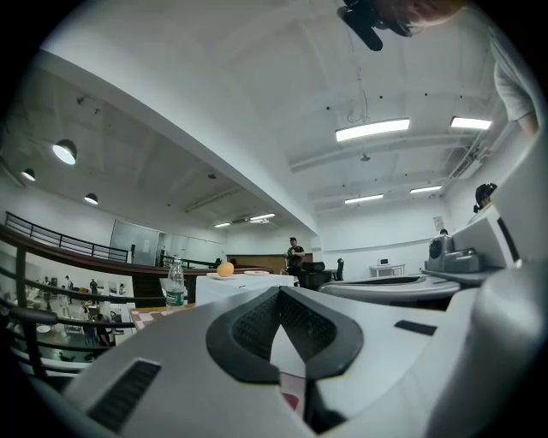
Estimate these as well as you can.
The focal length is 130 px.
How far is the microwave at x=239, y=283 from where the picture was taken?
Approx. 1.5 feet
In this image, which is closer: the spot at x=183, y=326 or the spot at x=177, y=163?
The spot at x=183, y=326
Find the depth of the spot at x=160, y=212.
Approx. 13.7 feet
